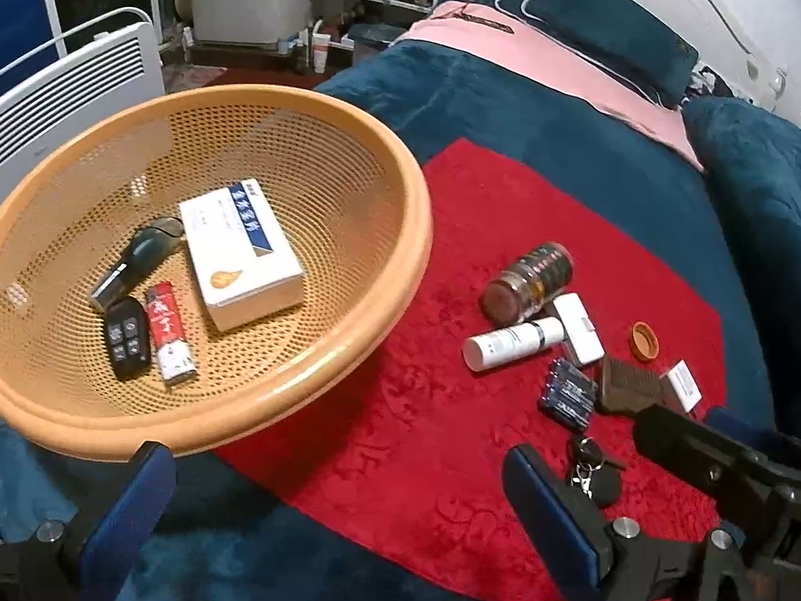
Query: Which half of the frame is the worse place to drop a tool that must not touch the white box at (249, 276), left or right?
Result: left
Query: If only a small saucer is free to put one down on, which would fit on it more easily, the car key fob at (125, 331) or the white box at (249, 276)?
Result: the car key fob
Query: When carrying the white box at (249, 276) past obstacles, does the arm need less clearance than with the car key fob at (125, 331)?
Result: no
